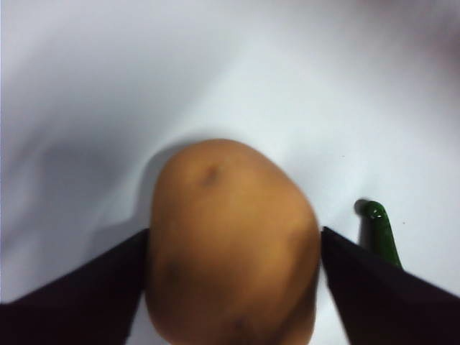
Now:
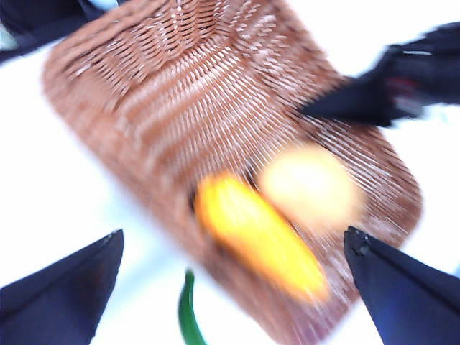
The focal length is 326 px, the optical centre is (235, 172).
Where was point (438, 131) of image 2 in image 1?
out of view
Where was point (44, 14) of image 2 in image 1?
out of view
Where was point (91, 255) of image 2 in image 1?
on the gripper
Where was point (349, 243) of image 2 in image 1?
on the gripper
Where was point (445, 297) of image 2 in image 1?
on the gripper
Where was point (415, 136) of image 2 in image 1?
out of view
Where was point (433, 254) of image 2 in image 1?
out of view
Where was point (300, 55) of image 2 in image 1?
out of view
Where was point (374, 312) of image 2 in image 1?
on the gripper
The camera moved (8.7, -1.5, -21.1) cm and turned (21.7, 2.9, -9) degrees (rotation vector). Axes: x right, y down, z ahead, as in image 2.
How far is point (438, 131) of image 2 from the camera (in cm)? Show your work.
In image 1: out of view, so can't triangulate
Estimated depth ~ 50.4 cm
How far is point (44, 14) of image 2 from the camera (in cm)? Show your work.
In image 1: out of view, so can't triangulate
Estimated depth ~ 46.1 cm
